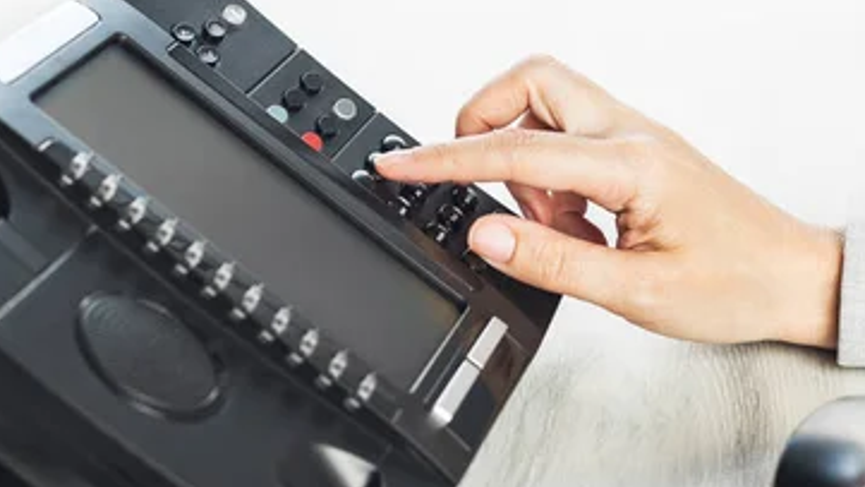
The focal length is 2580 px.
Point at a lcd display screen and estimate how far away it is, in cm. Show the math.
Location: (252, 212)
Endpoints: (70, 73), (434, 346)
Apparent size = sqrt((434 - 70)^2 + (346 - 73)^2) = 455 px
Actual size ≈ 16.1 cm
Depth = focal length * actual size / apparent size = 2580 * 16.1 / 455 = 91.3 cm
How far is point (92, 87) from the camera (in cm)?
90.7
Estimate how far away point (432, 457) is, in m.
0.880
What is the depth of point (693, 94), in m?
1.338
